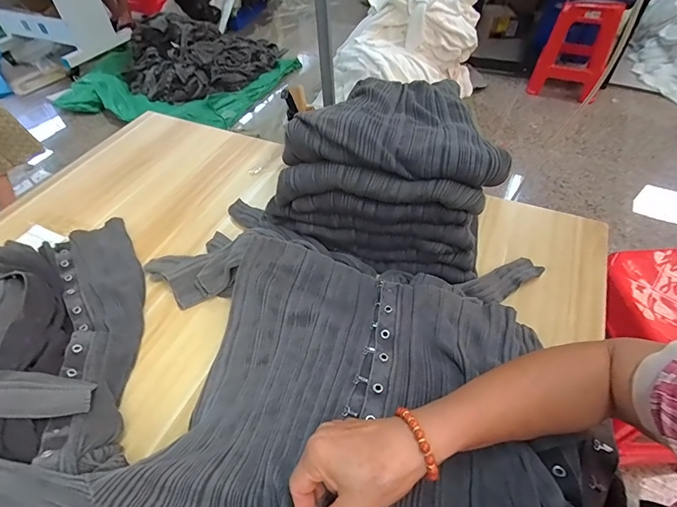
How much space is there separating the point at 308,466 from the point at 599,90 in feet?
8.60

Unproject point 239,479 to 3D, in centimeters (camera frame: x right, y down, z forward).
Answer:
(-9.3, 21.2, 35.8)

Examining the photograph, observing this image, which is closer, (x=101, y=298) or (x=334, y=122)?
(x=334, y=122)

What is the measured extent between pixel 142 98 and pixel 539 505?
8.700 ft

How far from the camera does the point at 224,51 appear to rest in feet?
7.90

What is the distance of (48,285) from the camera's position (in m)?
0.55

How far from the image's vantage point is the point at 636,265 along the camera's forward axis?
2.721ft

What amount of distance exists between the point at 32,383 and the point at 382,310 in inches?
15.72

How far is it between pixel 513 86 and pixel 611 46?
48.0 centimetres

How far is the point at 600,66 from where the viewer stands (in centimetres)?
203.9

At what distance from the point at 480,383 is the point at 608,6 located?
2467mm

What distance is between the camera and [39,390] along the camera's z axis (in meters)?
0.41

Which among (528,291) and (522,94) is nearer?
(528,291)

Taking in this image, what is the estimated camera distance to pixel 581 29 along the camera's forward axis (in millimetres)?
1906

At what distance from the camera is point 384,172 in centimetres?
47.1

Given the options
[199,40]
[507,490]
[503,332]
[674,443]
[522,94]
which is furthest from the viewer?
[199,40]

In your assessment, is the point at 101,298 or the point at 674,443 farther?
the point at 101,298

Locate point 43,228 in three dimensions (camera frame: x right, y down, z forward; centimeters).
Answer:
(-51.4, -4.4, 66.6)

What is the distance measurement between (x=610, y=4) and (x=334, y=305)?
2.43 m

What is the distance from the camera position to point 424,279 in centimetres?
52.4

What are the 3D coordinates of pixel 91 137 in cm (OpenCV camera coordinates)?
(-142.5, -67.1, 220.5)

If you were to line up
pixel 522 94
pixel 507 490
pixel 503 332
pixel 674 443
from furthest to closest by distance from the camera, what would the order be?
pixel 522 94
pixel 503 332
pixel 507 490
pixel 674 443

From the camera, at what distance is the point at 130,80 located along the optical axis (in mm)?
2411
